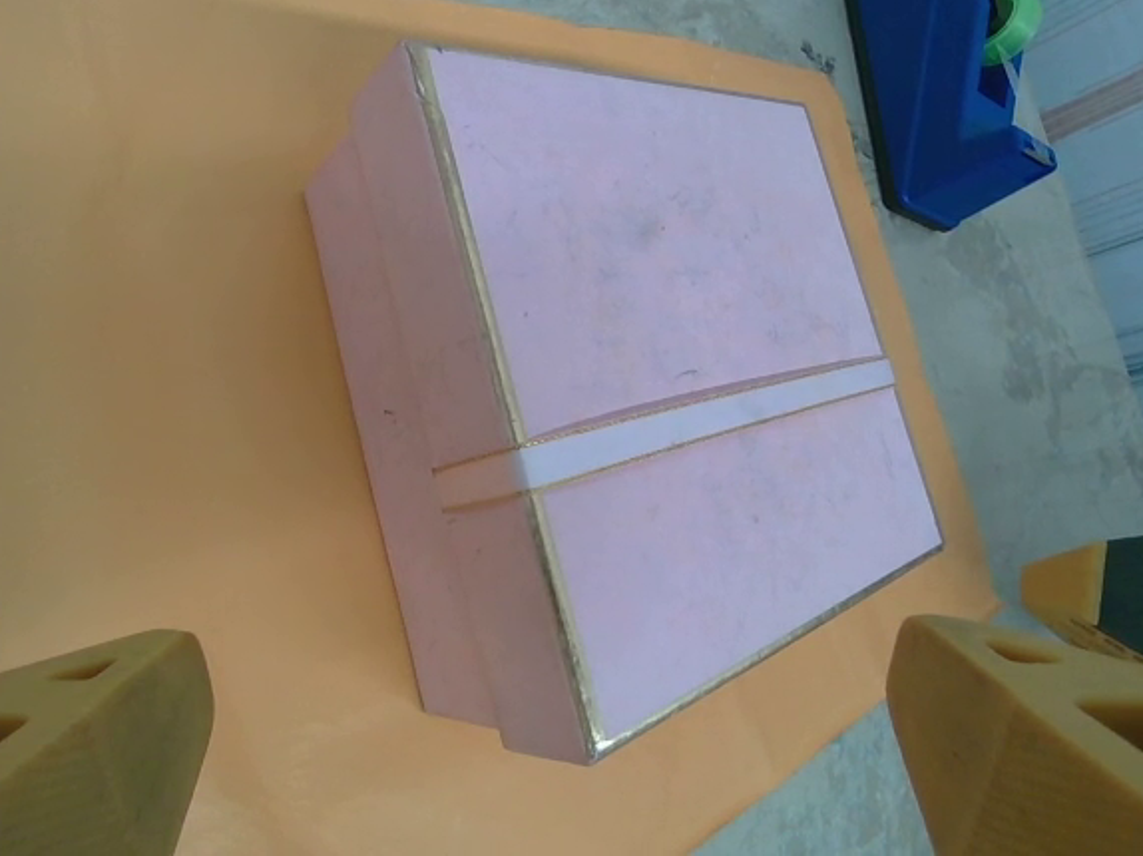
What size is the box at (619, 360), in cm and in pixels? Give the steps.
Physical span ~ 14.3 cm
Endpoints: (550, 67), (699, 694)
Span in pixels = sqrt((699 - 550)**2 + (694 - 67)**2) = 644 px
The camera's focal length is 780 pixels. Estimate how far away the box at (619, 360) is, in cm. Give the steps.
Depth = focal length * physical span / span in pixels = 780 * 14.3 / 644 = 17.3 cm
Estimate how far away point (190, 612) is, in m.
0.172
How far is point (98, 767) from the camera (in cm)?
7.3
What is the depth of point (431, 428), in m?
0.171
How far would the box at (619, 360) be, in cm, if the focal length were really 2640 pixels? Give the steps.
Depth = focal length * physical span / span in pixels = 2640 * 14.3 / 644 = 58.6 cm
